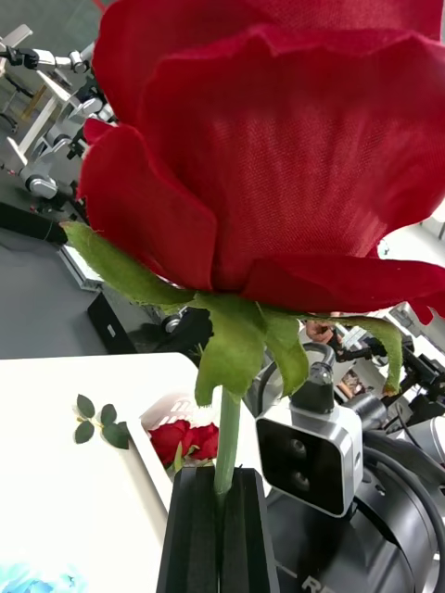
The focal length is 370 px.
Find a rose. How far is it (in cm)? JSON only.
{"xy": [166, 441], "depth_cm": 62.0}
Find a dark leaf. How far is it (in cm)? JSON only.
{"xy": [85, 431], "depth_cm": 58.5}
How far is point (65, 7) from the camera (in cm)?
377.4
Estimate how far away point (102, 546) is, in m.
0.47
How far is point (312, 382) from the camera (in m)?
0.15
